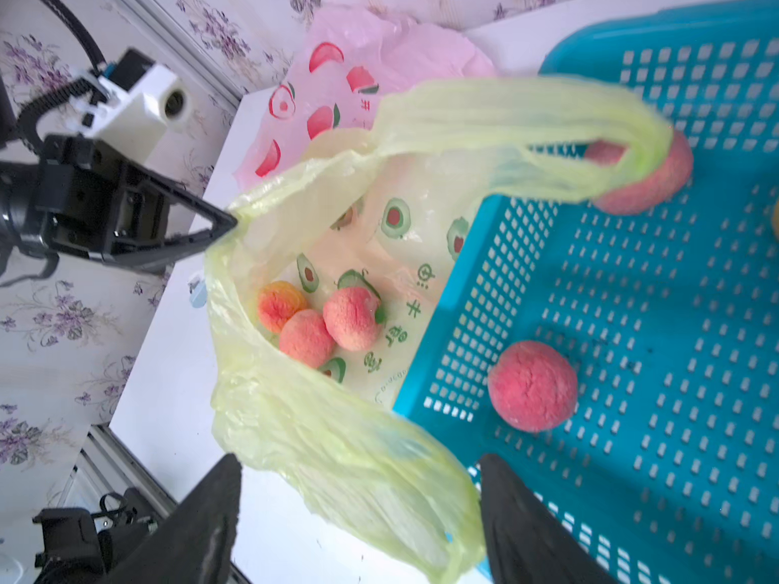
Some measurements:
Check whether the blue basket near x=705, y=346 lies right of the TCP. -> yes
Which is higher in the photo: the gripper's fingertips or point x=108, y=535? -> the gripper's fingertips
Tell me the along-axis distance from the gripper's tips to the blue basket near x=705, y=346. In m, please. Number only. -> 0.138
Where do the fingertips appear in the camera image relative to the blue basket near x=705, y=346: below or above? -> below
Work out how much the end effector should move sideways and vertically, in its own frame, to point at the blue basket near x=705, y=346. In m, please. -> 0.251 right and 0.062 down
